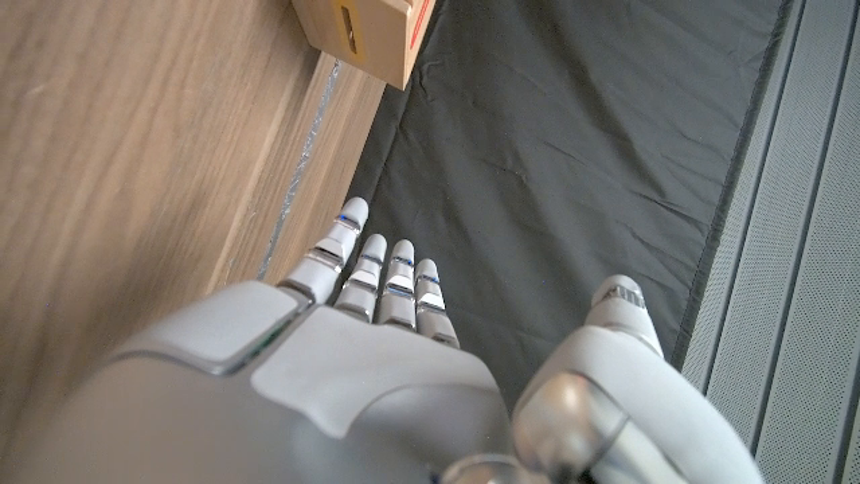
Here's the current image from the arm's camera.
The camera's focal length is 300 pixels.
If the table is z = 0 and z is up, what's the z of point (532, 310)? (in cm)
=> 44.2 cm.
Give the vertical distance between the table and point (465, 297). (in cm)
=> 29.3 cm.
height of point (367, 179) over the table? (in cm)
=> 3.0 cm.
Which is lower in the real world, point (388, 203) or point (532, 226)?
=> Point (388, 203).
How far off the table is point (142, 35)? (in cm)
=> 0.0 cm.
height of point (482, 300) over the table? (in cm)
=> 33.0 cm.
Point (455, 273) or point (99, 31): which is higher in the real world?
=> Point (455, 273).
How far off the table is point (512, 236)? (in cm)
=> 34.9 cm.
